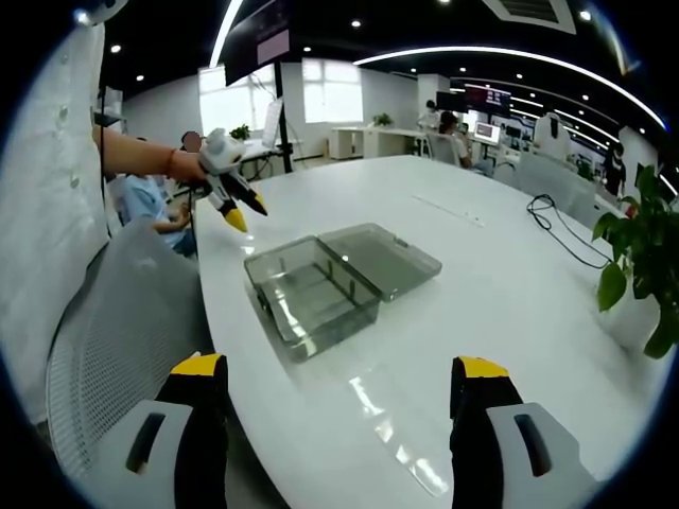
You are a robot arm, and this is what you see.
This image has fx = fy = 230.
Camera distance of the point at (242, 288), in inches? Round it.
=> It's roughly 12 in from the lens.
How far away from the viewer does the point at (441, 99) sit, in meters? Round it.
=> It's roughly 2.83 m from the lens.
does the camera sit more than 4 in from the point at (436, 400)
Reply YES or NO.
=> YES.
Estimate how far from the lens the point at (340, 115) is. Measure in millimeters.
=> Maybe 4663 mm.
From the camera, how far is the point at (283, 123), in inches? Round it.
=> It's roughly 36 in from the lens.
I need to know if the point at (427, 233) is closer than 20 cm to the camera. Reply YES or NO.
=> NO.
